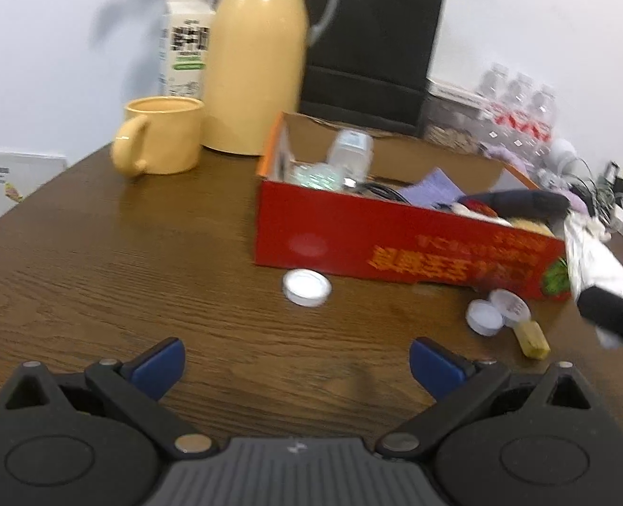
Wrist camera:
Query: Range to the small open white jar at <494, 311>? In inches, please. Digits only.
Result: 9.7
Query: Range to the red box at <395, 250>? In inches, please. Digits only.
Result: 10.0
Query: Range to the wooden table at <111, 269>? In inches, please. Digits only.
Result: 9.1
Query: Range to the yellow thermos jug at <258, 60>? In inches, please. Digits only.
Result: 15.4
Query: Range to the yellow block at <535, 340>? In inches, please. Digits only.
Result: 8.9
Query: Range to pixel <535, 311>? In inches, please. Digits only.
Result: 10.9
